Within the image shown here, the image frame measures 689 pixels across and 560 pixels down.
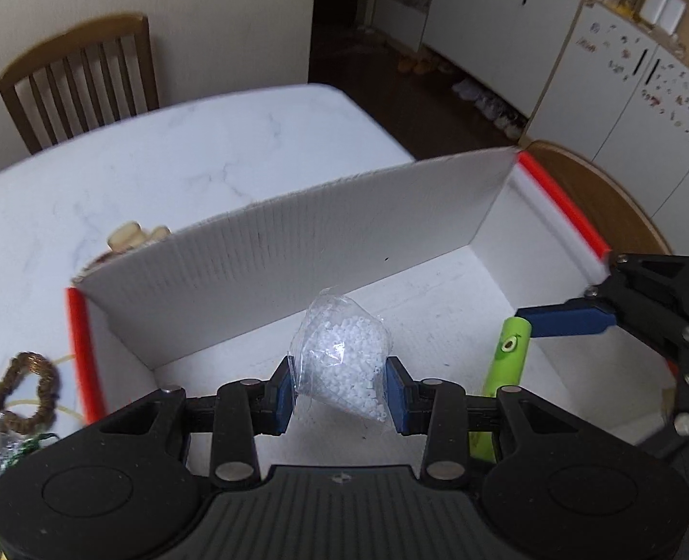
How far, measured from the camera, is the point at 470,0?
1.499 metres

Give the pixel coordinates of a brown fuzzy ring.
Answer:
(30, 391)

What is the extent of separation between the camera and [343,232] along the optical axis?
20.2 centimetres

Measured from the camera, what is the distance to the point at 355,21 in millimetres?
2313

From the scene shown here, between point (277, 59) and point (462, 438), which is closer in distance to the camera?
point (462, 438)

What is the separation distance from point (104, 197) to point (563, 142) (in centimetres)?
186.7

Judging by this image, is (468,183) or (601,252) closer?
(601,252)

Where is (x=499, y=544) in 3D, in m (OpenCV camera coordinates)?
(0.023, 0.040, 0.039)

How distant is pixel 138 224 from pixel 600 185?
1.695 feet

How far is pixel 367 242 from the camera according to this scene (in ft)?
0.726

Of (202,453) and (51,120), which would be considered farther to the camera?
(51,120)

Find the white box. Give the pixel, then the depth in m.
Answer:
(344,228), 0.199 m

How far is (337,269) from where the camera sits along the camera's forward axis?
22.9 cm

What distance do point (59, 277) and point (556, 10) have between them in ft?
6.480

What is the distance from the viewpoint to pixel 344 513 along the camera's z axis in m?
0.050

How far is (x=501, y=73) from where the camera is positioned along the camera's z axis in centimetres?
160.7

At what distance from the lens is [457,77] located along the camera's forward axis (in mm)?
2005

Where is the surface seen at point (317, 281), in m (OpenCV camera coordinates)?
(-0.017, 0.001, 0.229)

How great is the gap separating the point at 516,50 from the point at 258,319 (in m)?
1.971
